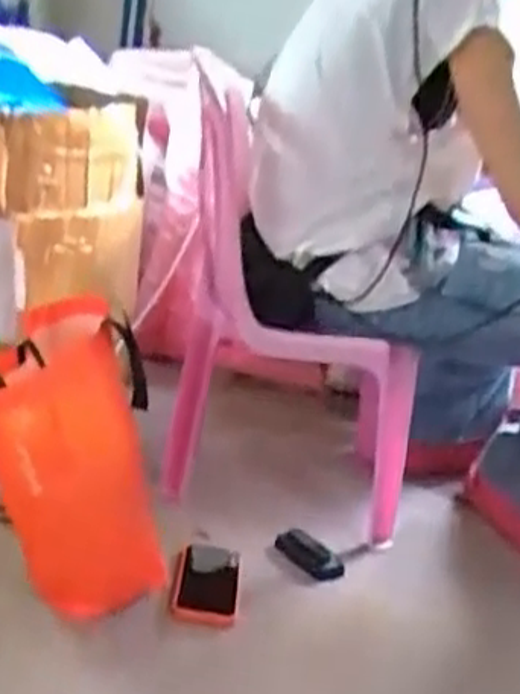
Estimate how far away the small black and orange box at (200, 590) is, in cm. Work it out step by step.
Opposite edges: (204, 543), (205, 624)
Actual size ~ 10.8 cm
Size in pixels = sqrt((205 - 204)**2 + (624 - 543)**2) = 81 px
Focal length ~ 970 px
Distance = focal length * actual size / size in pixels = 970 * 10.8 / 81 = 129.3 cm
